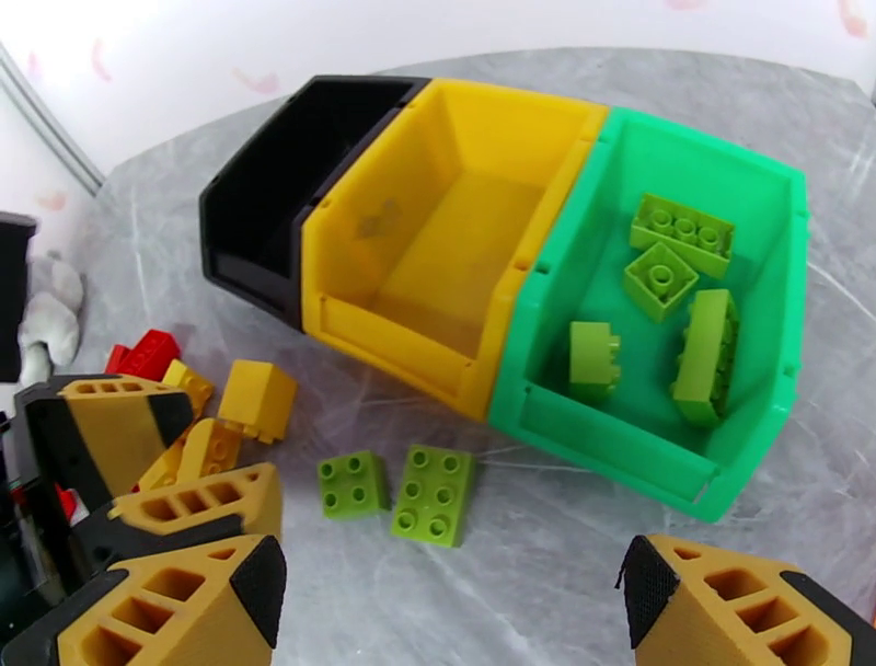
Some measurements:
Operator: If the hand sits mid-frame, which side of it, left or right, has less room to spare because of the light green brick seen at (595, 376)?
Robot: Right.
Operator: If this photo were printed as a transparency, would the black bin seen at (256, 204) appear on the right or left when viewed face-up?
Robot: Left.
